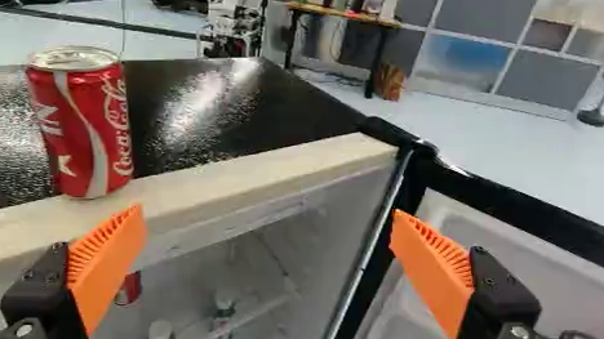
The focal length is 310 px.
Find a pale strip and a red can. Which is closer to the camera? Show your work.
Pale strip: at (271, 192), depth ~ 29.2 cm
Red can: at (80, 128), depth ~ 20.4 cm
Depths: 20.4 < 29.2
Closer to the camera: red can
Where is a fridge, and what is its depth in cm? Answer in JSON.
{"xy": [221, 102], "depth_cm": 43.6}
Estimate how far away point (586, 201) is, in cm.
192.3
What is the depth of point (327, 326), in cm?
57.9
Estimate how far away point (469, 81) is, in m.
3.291
